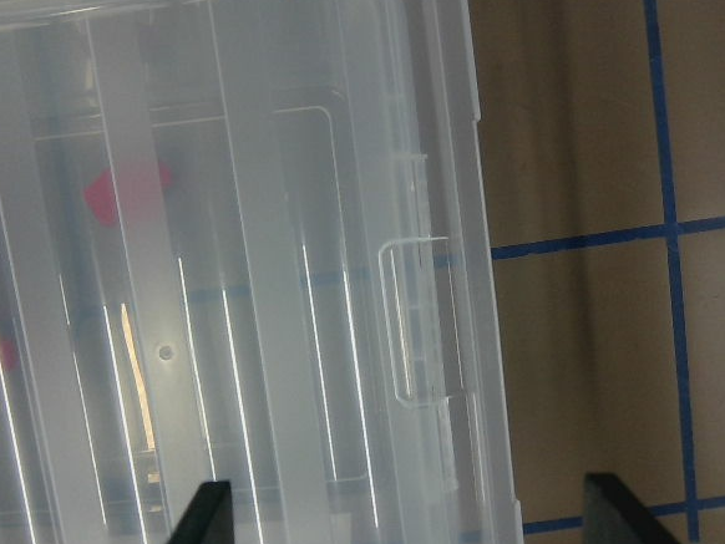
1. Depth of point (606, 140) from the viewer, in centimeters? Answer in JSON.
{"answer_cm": 46.5}
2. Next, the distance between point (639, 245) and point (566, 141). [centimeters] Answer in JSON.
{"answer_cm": 10.5}
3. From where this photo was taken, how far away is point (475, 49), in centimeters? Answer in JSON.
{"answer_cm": 45.9}
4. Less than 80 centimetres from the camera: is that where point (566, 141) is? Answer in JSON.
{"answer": true}
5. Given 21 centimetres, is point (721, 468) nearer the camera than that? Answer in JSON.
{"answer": false}
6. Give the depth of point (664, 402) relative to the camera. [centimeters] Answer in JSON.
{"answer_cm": 48.5}
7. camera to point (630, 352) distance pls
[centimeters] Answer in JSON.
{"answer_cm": 48.1}
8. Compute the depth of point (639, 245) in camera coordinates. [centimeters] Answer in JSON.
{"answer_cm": 47.3}
